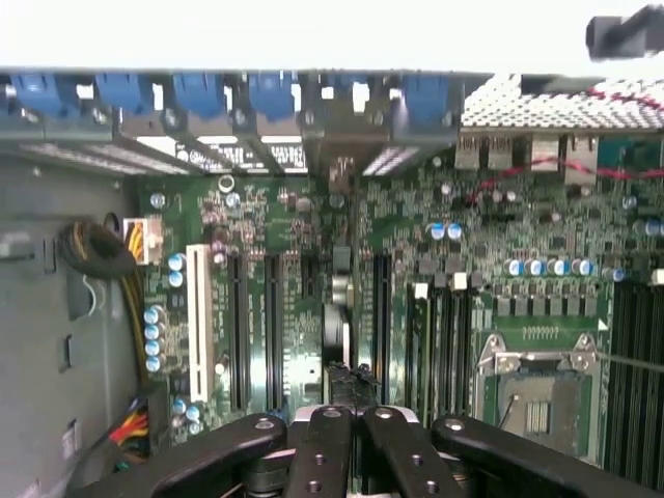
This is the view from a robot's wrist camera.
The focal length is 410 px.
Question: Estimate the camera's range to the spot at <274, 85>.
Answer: ~10.6 cm

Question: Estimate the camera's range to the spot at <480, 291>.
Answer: ~23.7 cm

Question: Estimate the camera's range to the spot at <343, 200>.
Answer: ~23.1 cm

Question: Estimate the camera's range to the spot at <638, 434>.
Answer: ~24.5 cm

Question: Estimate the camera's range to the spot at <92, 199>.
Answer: ~19.4 cm

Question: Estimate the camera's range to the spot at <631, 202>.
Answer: ~23.6 cm

